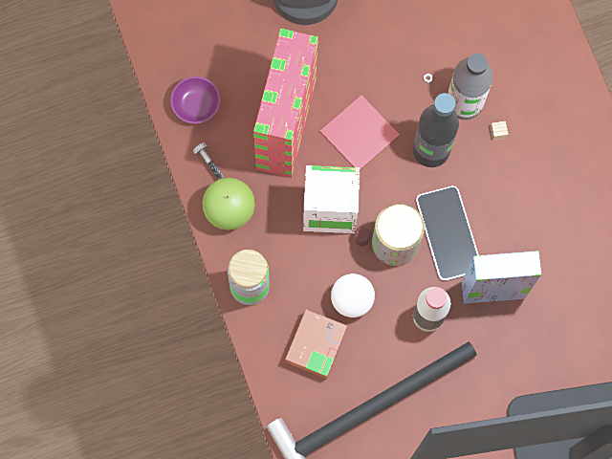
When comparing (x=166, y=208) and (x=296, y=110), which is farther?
(x=166, y=208)

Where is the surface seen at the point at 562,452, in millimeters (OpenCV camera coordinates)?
(388, 338, 2467)

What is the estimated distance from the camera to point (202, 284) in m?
3.154

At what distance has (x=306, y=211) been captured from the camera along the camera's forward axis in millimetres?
2441

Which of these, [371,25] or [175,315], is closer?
[371,25]

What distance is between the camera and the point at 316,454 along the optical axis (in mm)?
2472

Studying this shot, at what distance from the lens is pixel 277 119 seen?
94.08 inches

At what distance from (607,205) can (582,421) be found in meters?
0.545

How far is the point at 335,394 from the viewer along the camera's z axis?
2495 mm

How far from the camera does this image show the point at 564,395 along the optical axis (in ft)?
8.164

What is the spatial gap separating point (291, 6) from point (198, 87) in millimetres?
198

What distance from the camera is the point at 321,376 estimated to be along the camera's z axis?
249.4 cm

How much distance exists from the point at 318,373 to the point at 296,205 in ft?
0.899

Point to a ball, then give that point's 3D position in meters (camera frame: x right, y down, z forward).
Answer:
[352, 295], at (0.070, 0.100, 2.466)

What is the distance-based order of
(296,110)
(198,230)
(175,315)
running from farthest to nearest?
(175,315) → (198,230) → (296,110)

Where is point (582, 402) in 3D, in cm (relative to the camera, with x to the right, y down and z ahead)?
(42.2, 26.3, 248.6)

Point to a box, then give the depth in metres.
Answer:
(285, 102), 2.396 metres

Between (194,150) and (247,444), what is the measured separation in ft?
2.420

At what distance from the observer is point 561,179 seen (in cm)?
258.3
